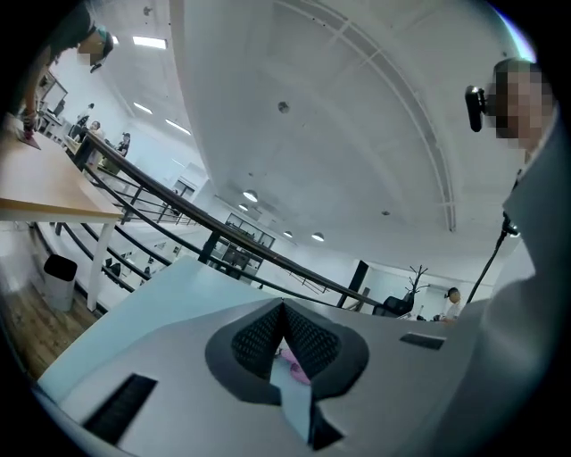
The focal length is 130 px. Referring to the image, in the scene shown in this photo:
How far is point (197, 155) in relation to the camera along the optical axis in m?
4.22

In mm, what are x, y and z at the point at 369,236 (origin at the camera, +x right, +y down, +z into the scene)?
(2800, 300, 4049)

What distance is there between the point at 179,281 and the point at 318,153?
11.022ft

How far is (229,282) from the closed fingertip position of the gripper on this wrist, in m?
0.71

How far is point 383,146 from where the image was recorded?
6.627ft

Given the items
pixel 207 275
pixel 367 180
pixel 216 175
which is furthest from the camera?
pixel 216 175

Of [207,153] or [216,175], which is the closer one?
[207,153]

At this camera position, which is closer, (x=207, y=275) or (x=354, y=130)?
(x=207, y=275)

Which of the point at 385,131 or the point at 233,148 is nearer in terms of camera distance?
the point at 385,131

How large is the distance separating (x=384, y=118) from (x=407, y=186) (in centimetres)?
158.4

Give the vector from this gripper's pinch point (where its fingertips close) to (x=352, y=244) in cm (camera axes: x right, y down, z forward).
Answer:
(255.8, 56.4, 469.6)

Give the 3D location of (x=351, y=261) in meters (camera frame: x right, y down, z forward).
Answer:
(2.644, 1.378, 5.042)

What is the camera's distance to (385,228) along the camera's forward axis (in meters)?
3.57

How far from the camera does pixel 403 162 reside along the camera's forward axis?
1.99m

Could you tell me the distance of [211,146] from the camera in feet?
9.31

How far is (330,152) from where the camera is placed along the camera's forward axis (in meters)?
2.71

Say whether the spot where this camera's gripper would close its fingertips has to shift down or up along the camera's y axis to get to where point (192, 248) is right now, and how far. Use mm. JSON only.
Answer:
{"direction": "down", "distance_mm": 83}

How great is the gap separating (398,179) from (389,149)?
0.76 metres

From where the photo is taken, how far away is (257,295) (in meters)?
0.72

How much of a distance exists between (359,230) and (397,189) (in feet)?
6.46

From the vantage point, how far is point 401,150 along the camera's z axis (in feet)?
6.08

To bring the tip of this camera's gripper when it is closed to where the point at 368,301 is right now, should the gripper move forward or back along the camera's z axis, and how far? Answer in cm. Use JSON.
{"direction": "forward", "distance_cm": 136.1}

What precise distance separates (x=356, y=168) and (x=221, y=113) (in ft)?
10.10

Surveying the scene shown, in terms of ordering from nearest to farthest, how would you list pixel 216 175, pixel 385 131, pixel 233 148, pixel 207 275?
pixel 207 275 → pixel 385 131 → pixel 233 148 → pixel 216 175

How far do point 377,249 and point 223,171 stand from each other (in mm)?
6208

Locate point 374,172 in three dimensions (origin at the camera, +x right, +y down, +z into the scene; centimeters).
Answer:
(198.6, -124.2, 257.5)

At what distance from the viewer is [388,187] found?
2662 millimetres
